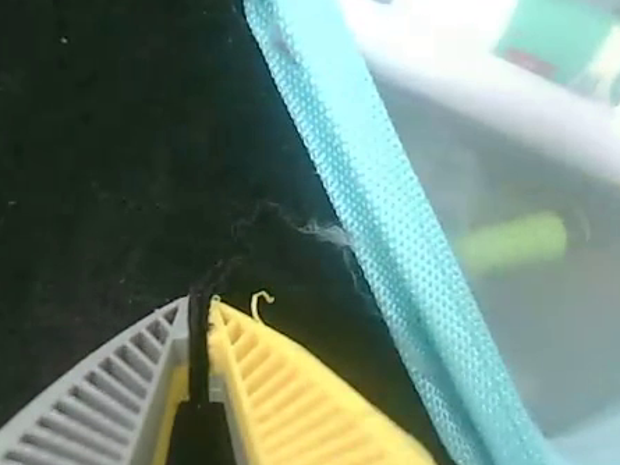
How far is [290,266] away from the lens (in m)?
0.155

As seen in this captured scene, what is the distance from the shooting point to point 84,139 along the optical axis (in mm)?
158

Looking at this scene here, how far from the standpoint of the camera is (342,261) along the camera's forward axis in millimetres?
155

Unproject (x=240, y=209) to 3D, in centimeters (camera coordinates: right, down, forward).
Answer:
(-1.7, -0.6, 15.6)

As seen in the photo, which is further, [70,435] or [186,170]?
[186,170]

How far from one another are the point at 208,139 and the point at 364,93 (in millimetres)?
46

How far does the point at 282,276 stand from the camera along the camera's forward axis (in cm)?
15.4

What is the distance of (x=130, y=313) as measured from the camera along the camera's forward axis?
152mm

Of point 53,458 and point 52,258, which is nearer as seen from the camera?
point 53,458

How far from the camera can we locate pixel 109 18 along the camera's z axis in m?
0.163

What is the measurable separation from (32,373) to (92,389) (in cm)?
5.3

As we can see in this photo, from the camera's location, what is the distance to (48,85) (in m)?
0.160

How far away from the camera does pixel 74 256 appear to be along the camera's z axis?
153mm

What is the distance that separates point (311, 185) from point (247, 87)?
31mm

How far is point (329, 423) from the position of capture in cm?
10.2

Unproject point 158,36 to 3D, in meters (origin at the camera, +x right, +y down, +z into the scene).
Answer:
(-0.040, -0.051, 0.162)

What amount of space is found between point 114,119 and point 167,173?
0.065ft

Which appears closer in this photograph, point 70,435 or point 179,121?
point 70,435

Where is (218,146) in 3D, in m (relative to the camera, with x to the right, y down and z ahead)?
(-0.023, -0.022, 0.158)

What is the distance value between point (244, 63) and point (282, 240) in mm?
47

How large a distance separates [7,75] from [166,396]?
3.89 inches
